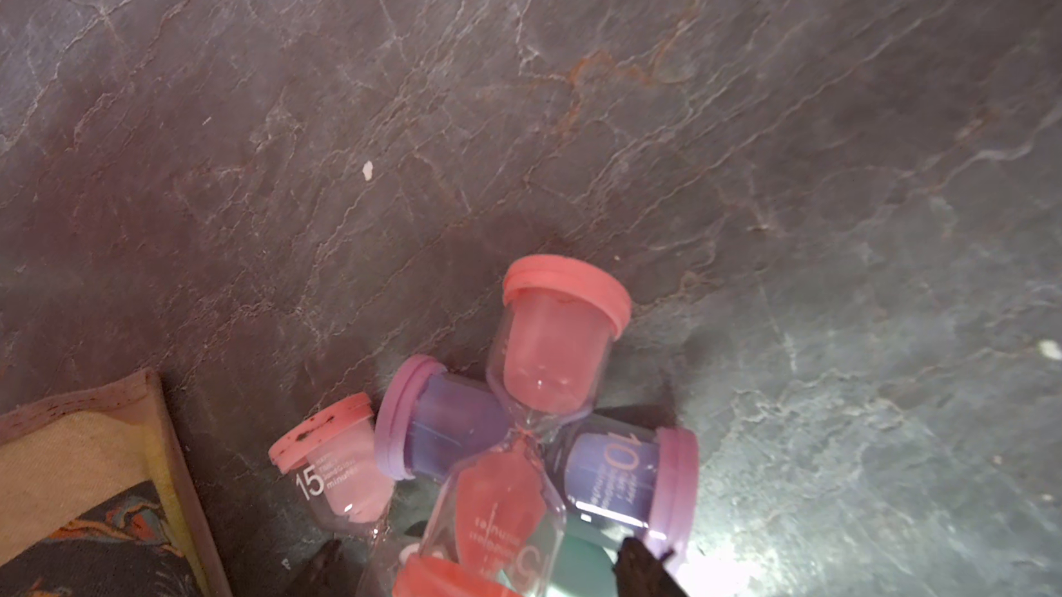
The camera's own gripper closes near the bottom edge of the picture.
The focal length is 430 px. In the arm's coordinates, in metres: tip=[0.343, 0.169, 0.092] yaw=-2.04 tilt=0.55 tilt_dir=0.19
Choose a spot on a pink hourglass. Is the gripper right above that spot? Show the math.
Pink hourglass: pixel (507, 500)
Going straight down, the gripper lands at: (501, 535)
Gap right in the picture: about -0.001 m
Gap up in the picture: about 0.005 m
Picture right, in the arm's axes = (cos(yaw), sin(yaw)) = (cos(-2.04), sin(-2.04)) = (-0.452, -0.892)
Picture up, in the arm's axes = (-sin(yaw), cos(yaw)) = (0.892, -0.452)
Move = gap right * picture right + gap up * picture up = -0.001 * (-0.452, -0.892) + 0.005 * (0.892, -0.452) = (0.005, -0.001) m
New position = tip + move = (0.343, 0.169) + (0.005, -0.001) = (0.348, 0.168) m
Distance to move = sqrt(0.005^2 + (-0.001)^2) = 0.005 m
Lined up (within 0.02 m)? 0.005 < 0.02, so yes
